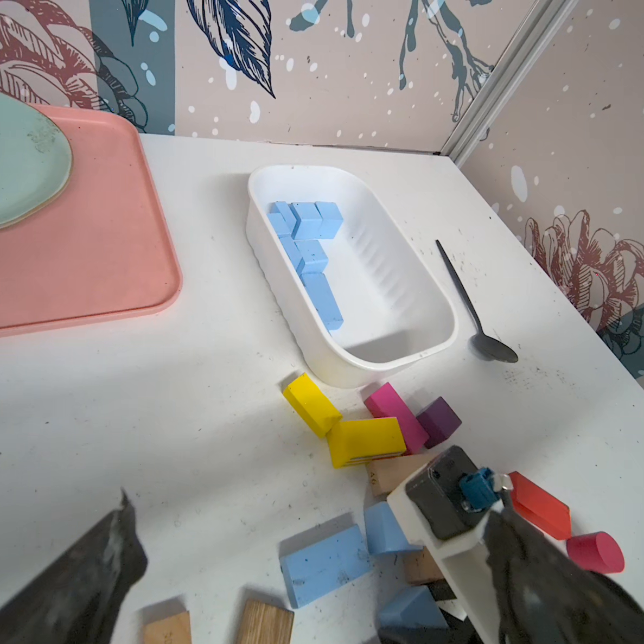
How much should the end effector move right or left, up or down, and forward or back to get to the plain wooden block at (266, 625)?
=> left 2.6 centimetres, then down 16.6 centimetres, then forward 5.6 centimetres
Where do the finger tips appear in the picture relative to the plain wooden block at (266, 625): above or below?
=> above
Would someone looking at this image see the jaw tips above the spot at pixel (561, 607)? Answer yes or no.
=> yes
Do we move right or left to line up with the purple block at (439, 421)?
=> right
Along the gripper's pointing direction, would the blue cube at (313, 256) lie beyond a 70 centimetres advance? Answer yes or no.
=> no
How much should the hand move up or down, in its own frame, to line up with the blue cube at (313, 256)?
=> down 3.3 centimetres
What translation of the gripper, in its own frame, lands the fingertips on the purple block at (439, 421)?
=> right 11.9 centimetres, then down 14.2 centimetres, then forward 19.6 centimetres
